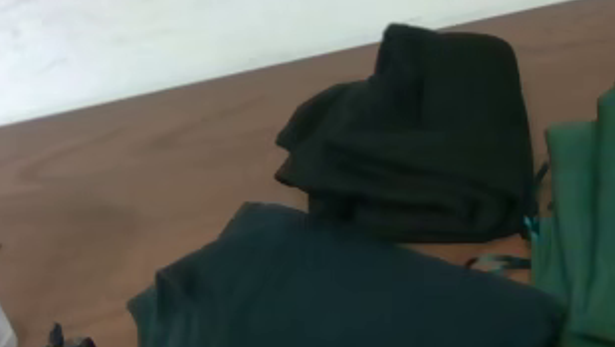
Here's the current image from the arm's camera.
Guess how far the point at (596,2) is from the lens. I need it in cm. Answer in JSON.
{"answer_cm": 57.1}
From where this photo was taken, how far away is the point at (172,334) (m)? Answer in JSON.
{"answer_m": 0.333}
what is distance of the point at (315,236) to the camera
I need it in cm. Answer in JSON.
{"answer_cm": 33.8}
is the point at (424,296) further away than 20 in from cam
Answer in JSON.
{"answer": false}
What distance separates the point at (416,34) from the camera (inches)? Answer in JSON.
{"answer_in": 16.9}
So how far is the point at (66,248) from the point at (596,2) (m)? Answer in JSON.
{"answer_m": 0.490}
